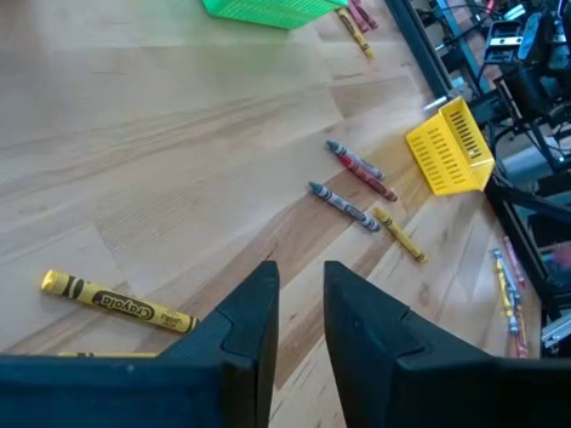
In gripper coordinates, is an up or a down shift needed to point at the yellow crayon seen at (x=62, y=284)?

Move the gripper down.

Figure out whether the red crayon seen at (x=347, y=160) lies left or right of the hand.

I'm going with right.

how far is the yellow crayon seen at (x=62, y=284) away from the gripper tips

Looks like 11.2 centimetres.

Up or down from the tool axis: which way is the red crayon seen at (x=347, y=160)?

The gripper should go down.

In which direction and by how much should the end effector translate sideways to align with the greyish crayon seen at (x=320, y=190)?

3.2 centimetres right or so.

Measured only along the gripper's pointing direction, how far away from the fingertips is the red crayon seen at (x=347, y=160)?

Estimated 27.2 centimetres.

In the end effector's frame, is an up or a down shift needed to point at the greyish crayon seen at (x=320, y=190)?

Go down.

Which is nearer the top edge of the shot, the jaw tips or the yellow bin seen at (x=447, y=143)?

The yellow bin seen at (x=447, y=143) is closer to the top edge than the jaw tips.

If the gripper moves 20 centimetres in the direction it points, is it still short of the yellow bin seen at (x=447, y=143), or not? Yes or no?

Yes.

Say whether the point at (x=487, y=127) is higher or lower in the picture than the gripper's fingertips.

In the picture, the point at (x=487, y=127) appears higher than the gripper's fingertips.

